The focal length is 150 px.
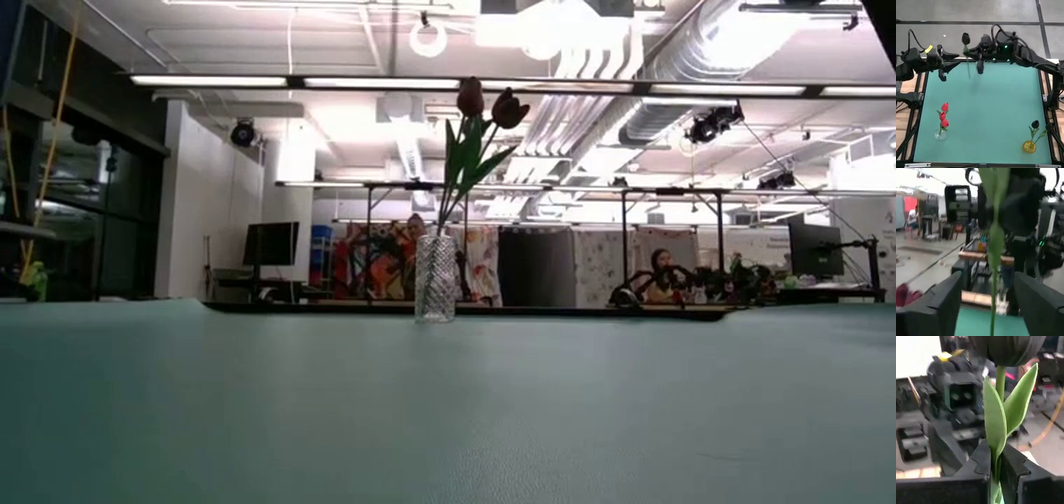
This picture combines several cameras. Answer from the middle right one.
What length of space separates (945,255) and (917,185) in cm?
261.4

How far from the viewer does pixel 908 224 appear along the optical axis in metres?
5.40

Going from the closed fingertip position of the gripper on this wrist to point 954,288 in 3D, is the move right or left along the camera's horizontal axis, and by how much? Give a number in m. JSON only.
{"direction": "left", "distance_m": 0.021}

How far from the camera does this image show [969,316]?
0.71 meters

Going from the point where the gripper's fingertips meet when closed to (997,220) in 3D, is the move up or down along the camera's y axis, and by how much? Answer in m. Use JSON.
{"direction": "up", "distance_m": 0.045}

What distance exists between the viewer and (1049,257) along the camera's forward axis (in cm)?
177.0

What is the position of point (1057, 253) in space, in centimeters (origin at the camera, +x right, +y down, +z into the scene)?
(82.9, 1.3, 162.6)

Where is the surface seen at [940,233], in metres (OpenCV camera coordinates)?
(-1.540, -0.727, 5.794)

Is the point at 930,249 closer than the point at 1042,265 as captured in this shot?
No

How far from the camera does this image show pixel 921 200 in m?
5.25

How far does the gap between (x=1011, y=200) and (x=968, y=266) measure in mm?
1953

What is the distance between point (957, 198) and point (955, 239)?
20.102 ft

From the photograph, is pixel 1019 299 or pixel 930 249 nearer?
pixel 1019 299

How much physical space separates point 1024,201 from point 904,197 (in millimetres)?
5840

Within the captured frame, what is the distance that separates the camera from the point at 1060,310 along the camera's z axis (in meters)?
0.06

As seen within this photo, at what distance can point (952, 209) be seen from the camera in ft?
0.69

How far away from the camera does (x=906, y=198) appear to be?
5.09 metres

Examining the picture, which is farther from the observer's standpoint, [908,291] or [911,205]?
[911,205]

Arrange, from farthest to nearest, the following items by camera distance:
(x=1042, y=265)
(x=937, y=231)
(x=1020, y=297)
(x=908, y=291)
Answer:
(x=937, y=231) → (x=1042, y=265) → (x=908, y=291) → (x=1020, y=297)

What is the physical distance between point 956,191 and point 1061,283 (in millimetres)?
3447

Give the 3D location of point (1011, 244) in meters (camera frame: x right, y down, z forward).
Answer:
(0.113, -0.026, 0.558)

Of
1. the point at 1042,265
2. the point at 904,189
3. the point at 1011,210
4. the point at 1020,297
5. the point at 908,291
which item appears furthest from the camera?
the point at 904,189

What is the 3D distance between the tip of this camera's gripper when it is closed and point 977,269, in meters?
2.77

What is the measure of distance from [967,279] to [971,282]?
28.9 cm

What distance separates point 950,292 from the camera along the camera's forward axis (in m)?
0.07

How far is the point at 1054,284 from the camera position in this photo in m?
3.05

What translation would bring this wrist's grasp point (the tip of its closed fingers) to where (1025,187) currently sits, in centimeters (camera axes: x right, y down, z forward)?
(3.8, -8.5, 4.4)
